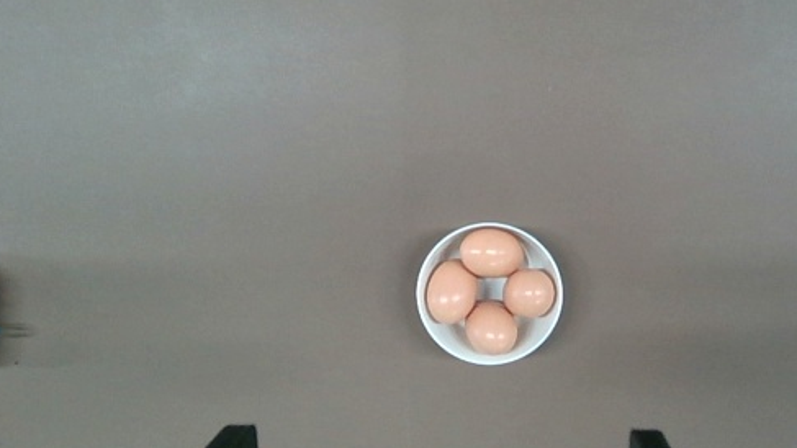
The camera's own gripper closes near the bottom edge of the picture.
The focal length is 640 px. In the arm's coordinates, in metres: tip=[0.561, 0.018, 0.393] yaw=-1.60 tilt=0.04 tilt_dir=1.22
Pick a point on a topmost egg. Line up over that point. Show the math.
Topmost egg: pixel (491, 254)
Spot straight below the gripper: (487, 240)
Gap right in the image ≈ 0.003 m
Gap up in the image ≈ -0.011 m
Image right, in the arm's axes = (cos(yaw), sin(yaw)) = (cos(-1.60), sin(-1.60)) = (-0.029, -1.000)
Image up, in the arm's axes = (-sin(yaw), cos(yaw)) = (1.000, -0.029)
Move = gap right · image right + gap up · image up = 0.003 · (-0.029, -1.000) + (-0.011) · (1.000, -0.029) = (-0.011, -0.003) m
Target = tip + move = (0.561, 0.018) + (-0.011, -0.003) = (0.550, 0.015) m
Length of the move = √((-0.011)² + (-0.003)²) = 0.011 m
Already lined up (within 0.02 m)? 0.011 < 0.02, so yes
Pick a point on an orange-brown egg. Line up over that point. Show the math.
Orange-brown egg: pixel (491, 331)
Spot straight below the gripper: (487, 240)
Gap right in the image ≈ 0.003 m
Gap up in the image ≈ -0.074 m
Image right, in the arm's axes = (cos(yaw), sin(yaw)) = (cos(-1.60), sin(-1.60)) = (-0.029, -1.000)
Image up, in the arm's axes = (-sin(yaw), cos(yaw)) = (1.000, -0.029)
Move = gap right · image right + gap up · image up = 0.003 · (-0.029, -1.000) + (-0.074) · (1.000, -0.029) = (-0.074, -0.001) m
Target = tip + move = (0.561, 0.018) + (-0.074, -0.001) = (0.487, 0.017) m
Length of the move = √((-0.074)² + (-0.001)²) = 0.074 m
Already lined up (within 0.02 m)? 0.074 ≥ 0.02, so no
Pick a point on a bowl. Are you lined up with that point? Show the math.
Bowl: pixel (535, 331)
Spot straight below the gripper: (487, 240)
Gap right in the image ≈ 0.039 m
Gap up in the image ≈ -0.080 m
Image right, in the arm's axes = (cos(yaw), sin(yaw)) = (cos(-1.60), sin(-1.60)) = (-0.029, -1.000)
Image up, in the arm's axes = (-sin(yaw), cos(yaw)) = (1.000, -0.029)
Move = gap right · image right + gap up · image up = 0.039 · (-0.029, -1.000) + (-0.080) · (1.000, -0.029) = (-0.081, -0.037) m
Target = tip + move = (0.561, 0.018) + (-0.081, -0.037) = (0.480, -0.019) m
Length of the move = √((-0.081)² + (-0.037)²) = 0.089 m
Lined up (within 0.02 m)? 0.089 ≥ 0.02, so no
